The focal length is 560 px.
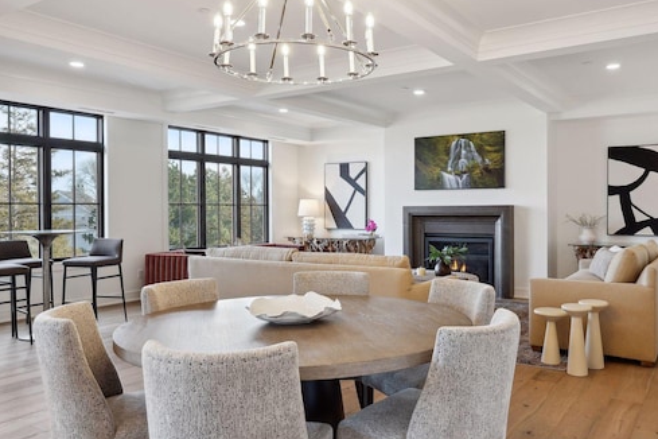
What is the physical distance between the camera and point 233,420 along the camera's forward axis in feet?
5.17

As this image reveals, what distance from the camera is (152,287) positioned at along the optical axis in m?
2.91

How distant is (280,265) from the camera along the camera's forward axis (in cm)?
483

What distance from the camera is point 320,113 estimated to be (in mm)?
7154

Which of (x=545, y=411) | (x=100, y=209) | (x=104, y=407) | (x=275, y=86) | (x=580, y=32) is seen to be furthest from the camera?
(x=100, y=209)

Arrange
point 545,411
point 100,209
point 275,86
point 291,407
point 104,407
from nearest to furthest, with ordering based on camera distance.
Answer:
1. point 291,407
2. point 104,407
3. point 545,411
4. point 275,86
5. point 100,209

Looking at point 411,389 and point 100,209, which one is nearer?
point 411,389

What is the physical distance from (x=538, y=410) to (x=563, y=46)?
2575mm

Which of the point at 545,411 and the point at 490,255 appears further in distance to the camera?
the point at 490,255

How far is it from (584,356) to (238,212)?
19.4 ft

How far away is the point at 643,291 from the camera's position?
13.6ft

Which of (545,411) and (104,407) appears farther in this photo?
(545,411)

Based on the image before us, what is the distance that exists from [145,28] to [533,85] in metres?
3.84

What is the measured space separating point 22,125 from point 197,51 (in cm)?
253

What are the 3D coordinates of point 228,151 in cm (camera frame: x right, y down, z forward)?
(-154, -105, 875)

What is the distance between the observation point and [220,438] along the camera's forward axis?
159 cm

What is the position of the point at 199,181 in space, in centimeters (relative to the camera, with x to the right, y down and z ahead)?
(-185, -56, 824)

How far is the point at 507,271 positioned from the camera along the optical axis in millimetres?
7199

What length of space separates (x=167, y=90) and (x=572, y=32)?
462 centimetres

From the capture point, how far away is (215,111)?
25.2ft

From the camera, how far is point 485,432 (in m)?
1.88

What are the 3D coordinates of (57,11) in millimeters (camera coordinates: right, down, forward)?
(-1918, -1474, 4077)

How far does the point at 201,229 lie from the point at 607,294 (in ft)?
18.4
